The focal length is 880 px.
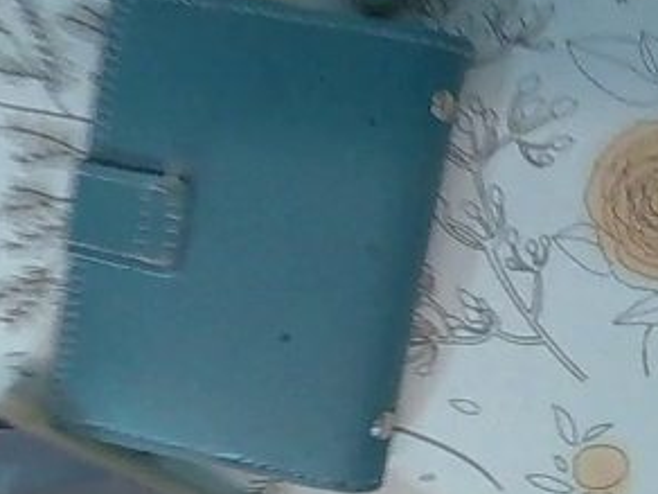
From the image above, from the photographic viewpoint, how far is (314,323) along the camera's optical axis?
0.648ft

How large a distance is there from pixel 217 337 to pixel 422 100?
0.226ft

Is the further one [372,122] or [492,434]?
[492,434]

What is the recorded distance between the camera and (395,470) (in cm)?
21.8

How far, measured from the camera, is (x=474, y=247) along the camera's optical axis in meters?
0.212

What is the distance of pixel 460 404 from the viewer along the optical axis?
216 millimetres

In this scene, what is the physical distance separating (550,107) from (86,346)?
12.1cm

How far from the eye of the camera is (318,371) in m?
0.198

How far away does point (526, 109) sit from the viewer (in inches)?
8.23

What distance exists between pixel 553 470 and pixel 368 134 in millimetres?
94

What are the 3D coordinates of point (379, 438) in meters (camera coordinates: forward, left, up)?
(0.201, -0.011, -0.042)

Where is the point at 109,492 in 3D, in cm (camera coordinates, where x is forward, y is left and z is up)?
(20.8, 5.1, -5.7)

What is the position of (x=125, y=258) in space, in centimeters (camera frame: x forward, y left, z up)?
(19.5, 4.6, -0.2)

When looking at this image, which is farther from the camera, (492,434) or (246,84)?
(492,434)

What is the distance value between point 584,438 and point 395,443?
45 millimetres

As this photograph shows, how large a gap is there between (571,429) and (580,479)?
0.012 m

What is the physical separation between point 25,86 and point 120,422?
83mm

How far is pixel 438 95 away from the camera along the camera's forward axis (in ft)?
0.625

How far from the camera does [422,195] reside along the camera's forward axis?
194mm

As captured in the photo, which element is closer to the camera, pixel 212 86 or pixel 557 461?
pixel 212 86

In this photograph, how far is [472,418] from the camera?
21.7cm
